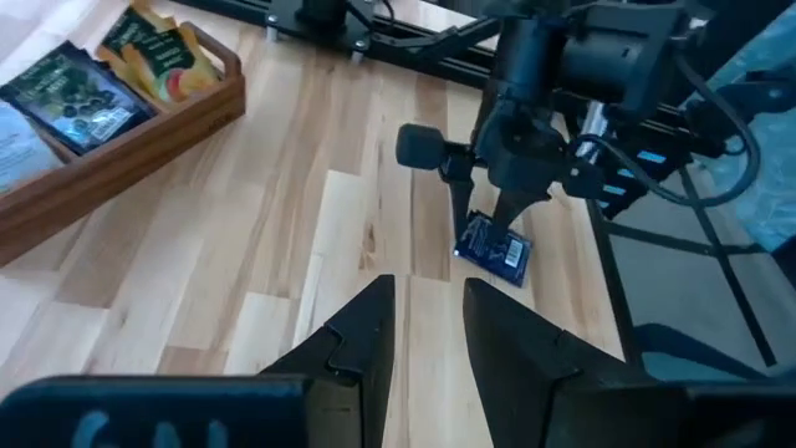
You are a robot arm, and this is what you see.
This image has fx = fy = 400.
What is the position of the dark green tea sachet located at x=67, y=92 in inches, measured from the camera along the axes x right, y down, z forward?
(-10.1, -4.1, 12.0)

